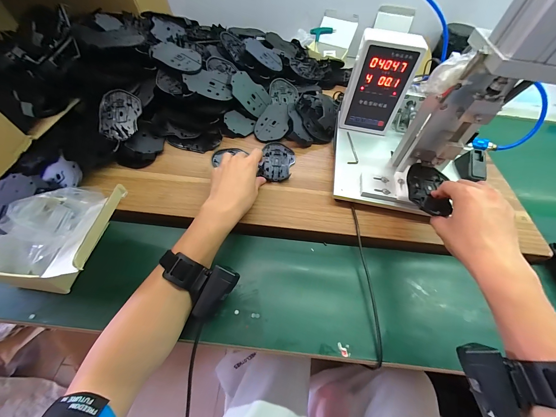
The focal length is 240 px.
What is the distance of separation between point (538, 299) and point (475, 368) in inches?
3.66

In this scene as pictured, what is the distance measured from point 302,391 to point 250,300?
0.23m

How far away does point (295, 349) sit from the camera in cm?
34.1

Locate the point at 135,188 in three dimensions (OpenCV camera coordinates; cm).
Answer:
(-25.1, -3.5, 42.8)

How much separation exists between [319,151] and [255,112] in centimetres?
17.6

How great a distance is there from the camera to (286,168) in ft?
1.64

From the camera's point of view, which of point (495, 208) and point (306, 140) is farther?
point (306, 140)

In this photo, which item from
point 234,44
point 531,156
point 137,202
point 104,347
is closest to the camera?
point 104,347

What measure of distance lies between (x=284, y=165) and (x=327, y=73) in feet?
1.29

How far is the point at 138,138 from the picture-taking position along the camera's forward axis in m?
0.48

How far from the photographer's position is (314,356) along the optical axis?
0.33 metres

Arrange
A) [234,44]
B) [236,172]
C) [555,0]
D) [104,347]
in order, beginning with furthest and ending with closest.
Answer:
[234,44] > [236,172] > [104,347] > [555,0]

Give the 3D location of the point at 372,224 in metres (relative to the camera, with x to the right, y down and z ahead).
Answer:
(0.169, 0.029, 0.434)

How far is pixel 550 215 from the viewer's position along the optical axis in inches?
40.89

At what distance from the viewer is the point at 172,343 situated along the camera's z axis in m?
0.31

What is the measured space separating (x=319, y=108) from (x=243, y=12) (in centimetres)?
56.7

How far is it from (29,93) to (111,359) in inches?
18.35

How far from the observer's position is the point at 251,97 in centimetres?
55.5

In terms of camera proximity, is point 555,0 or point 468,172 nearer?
point 555,0

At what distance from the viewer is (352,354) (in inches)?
13.29

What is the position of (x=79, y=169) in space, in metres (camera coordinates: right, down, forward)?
(-0.347, -0.069, 0.423)

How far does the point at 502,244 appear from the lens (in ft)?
0.89

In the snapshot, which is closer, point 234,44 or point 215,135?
point 215,135
